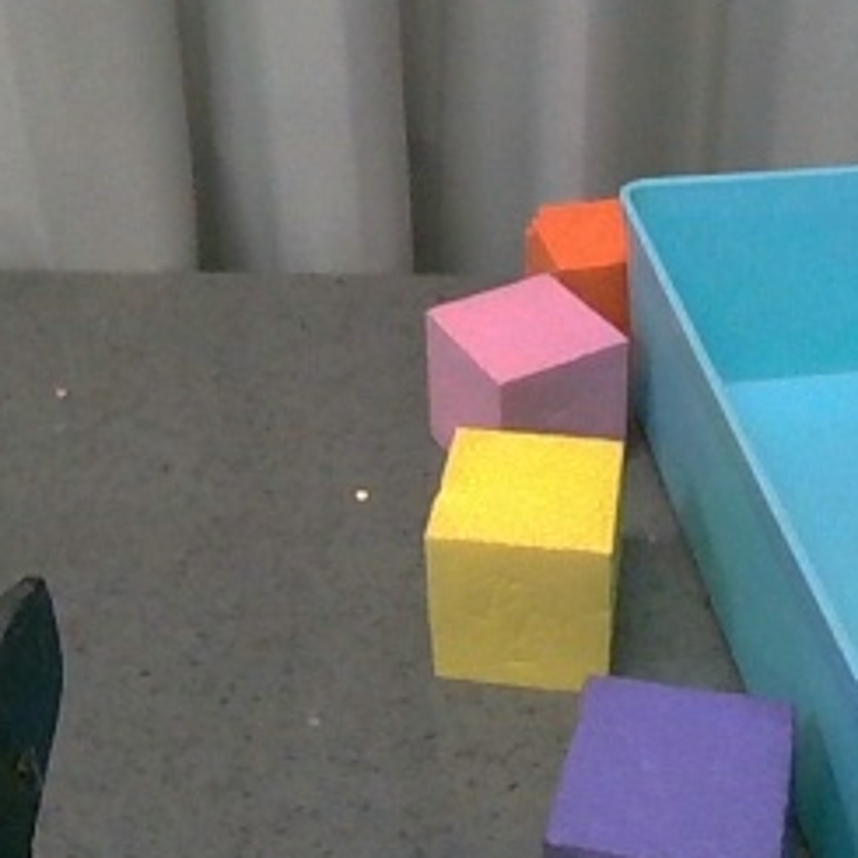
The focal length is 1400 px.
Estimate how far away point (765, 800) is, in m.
0.35
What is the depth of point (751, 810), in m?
0.34
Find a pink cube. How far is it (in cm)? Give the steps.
Pixel: (523, 358)
Edges: (427, 361), (623, 353)
Apparent span = √((623 − 427)² + (361 − 353)²) = 196 px
Real span ≈ 7.8 cm
Depth = focal length × real span ÷ apparent span = 1400 × 7.8 ÷ 196 = 55.7 cm
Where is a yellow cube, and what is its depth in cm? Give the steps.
Pixel: (523, 534)
Edges: (511, 682), (530, 434)
Apparent span = √((530 − 511)² + (682 − 434)²) = 249 px
Real span ≈ 8.2 cm
Depth = focal length × real span ÷ apparent span = 1400 × 8.2 ÷ 249 = 46.1 cm
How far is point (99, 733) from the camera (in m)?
0.45
